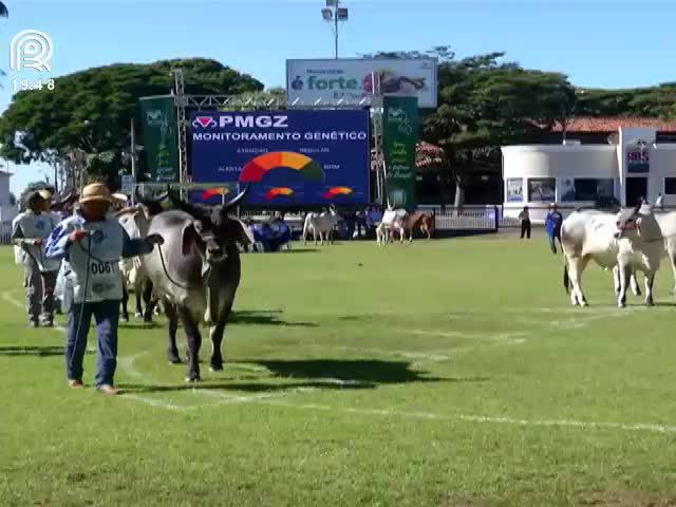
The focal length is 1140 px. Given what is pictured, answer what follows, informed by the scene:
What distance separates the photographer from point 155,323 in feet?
54.9

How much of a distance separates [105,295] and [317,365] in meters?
2.74

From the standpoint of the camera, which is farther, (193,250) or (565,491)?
(193,250)

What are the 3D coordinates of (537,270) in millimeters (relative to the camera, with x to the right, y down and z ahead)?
(4919, 431, 28188)

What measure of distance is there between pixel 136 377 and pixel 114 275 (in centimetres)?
141

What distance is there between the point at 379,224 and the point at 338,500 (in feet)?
146

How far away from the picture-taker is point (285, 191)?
55.0m

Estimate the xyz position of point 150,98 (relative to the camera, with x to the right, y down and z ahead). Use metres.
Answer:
(-9.13, -7.54, 55.56)

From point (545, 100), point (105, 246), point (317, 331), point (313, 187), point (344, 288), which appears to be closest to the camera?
point (105, 246)

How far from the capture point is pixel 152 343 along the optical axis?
14422mm

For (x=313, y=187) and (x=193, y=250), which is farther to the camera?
(x=313, y=187)

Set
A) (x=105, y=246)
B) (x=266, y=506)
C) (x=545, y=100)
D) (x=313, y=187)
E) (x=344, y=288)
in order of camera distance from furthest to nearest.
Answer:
(x=545, y=100) → (x=313, y=187) → (x=344, y=288) → (x=105, y=246) → (x=266, y=506)

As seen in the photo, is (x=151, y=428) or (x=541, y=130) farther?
(x=541, y=130)

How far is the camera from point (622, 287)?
1831 centimetres

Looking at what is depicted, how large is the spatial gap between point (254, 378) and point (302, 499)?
4.76 metres

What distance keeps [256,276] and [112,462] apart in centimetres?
2066

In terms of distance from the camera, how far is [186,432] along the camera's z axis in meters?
8.68

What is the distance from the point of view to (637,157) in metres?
68.1

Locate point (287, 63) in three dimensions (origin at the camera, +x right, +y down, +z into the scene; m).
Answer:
(-3.02, -11.40, 68.62)

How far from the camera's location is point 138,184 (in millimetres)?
48906

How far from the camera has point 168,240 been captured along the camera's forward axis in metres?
12.2

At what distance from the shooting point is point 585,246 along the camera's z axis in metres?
19.1

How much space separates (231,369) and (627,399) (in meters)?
4.31
